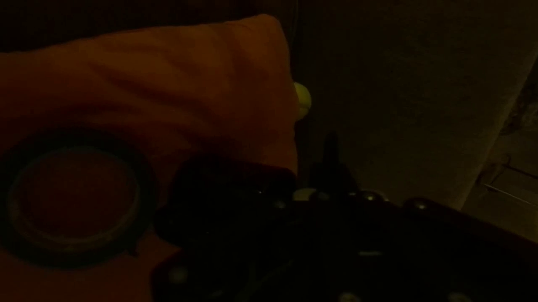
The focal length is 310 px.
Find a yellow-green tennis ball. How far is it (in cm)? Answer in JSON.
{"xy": [305, 99], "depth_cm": 44.9}
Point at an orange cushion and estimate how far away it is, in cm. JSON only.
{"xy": [185, 88], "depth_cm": 27.1}
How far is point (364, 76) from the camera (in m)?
0.413
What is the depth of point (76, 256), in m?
0.234
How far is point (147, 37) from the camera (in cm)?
27.5
